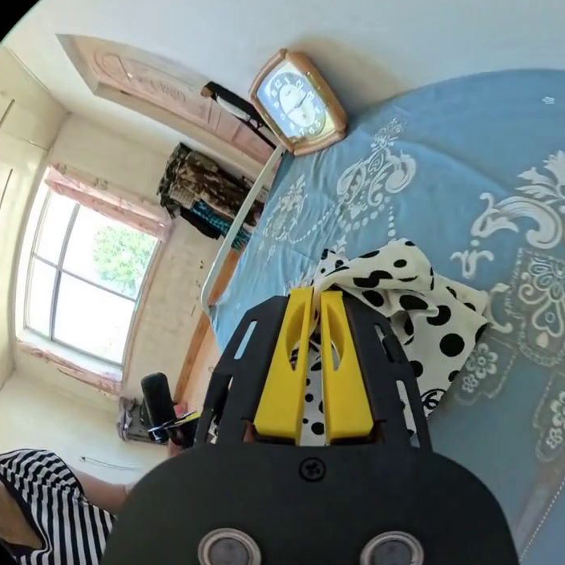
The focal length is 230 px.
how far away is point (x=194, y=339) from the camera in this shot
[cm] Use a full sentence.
Point (x=194, y=339) sits 337.4 cm from the camera.
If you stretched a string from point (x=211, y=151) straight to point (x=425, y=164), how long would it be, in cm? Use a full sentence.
The real-world distance between point (x=211, y=151) and point (x=425, y=164) is approximately 203.7 cm.
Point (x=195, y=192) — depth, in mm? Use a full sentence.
From the viewpoint of this photo, point (x=195, y=192) is 1980 mm away.
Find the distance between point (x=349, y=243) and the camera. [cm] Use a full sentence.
The distance from the camera to point (x=349, y=243) is 43.8 cm.
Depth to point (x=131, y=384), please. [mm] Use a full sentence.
Along the camera's viewing axis, point (x=131, y=384) is 3133 mm out.
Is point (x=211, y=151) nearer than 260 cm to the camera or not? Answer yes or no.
yes
